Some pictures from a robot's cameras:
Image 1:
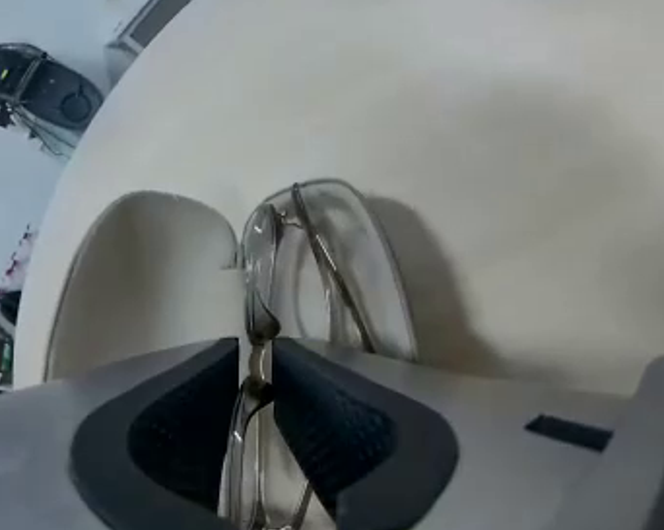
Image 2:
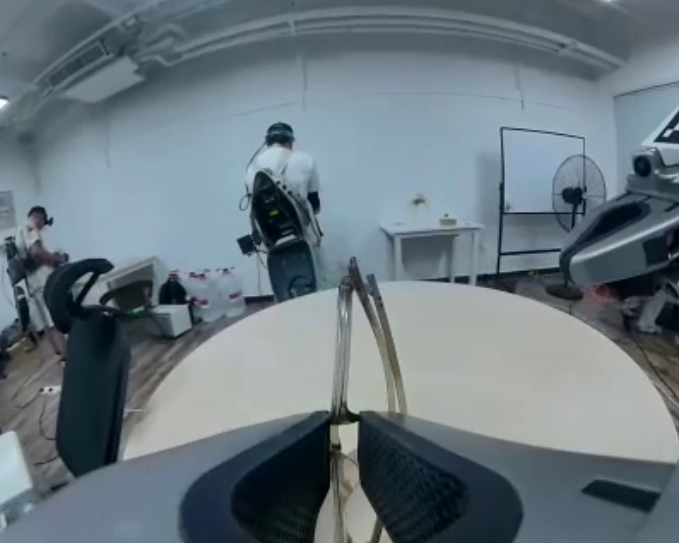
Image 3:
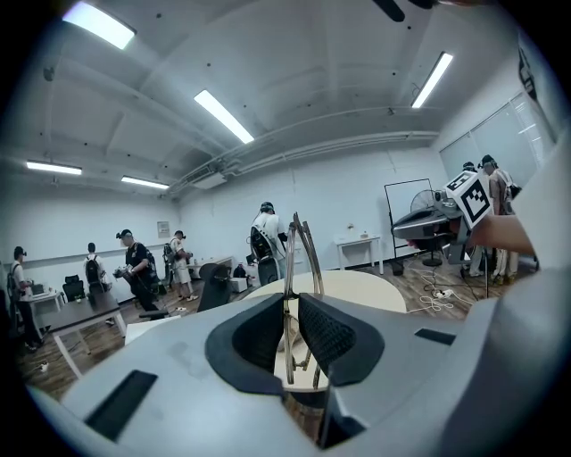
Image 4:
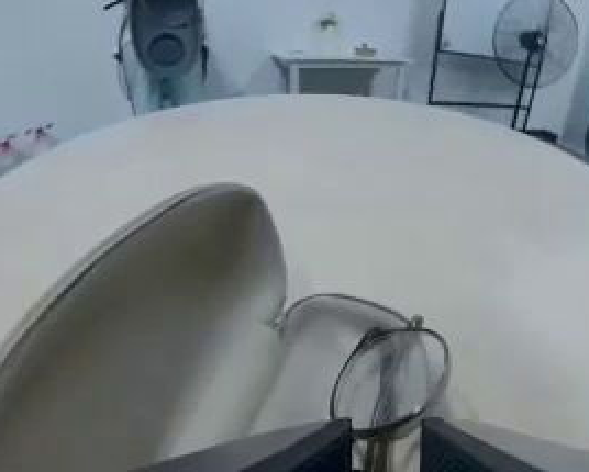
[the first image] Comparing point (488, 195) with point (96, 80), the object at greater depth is point (96, 80).
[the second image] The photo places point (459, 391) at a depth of 0.4m.
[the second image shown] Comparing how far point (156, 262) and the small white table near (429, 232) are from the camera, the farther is point (156, 262).
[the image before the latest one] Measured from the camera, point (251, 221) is 3.4m away.
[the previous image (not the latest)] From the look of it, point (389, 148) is 2.5m from the camera.
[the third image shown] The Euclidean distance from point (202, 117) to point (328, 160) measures 2.8m.
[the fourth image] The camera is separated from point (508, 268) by 0.2m.
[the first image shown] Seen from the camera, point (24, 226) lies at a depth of 1.6m.
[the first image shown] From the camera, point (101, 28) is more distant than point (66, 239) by 0.9m.
